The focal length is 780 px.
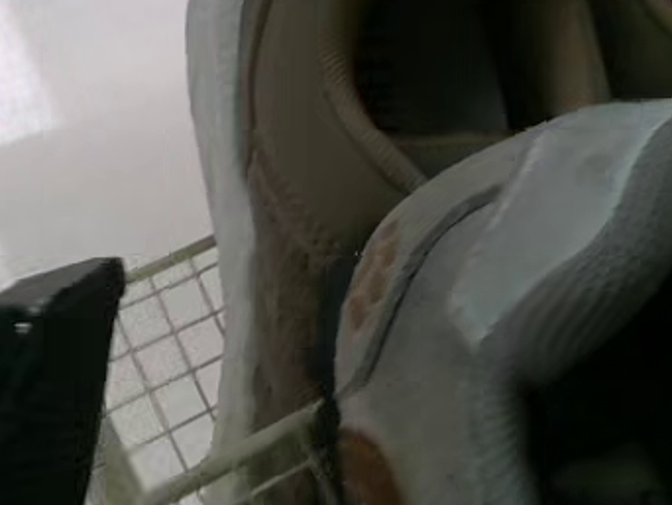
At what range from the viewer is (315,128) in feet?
0.477

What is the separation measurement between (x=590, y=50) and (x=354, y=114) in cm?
5.7

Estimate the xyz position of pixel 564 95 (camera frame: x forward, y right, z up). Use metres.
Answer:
(0.161, 0.047, 0.033)

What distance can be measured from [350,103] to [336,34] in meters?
0.014

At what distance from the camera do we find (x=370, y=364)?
9.3 cm

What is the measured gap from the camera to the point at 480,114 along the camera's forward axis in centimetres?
17.1

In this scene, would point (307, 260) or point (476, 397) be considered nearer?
point (476, 397)

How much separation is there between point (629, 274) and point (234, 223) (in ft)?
0.343

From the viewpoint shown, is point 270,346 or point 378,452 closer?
point 378,452

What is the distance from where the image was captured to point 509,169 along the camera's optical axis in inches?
3.31

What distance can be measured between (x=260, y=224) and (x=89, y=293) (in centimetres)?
6.6

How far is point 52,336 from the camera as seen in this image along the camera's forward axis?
0.248 feet

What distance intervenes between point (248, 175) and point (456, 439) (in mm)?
91

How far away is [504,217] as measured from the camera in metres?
0.080

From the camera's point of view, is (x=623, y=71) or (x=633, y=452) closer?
(x=633, y=452)

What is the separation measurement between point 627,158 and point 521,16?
0.338 feet

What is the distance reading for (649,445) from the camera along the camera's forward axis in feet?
0.270

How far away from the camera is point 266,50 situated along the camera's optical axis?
6.00 inches

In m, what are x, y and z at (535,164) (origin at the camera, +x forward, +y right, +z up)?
(0.080, 0.020, 0.009)

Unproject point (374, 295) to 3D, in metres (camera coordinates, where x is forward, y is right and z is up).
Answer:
(0.096, 0.005, -0.005)

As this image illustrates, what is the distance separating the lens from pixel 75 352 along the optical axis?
83 millimetres
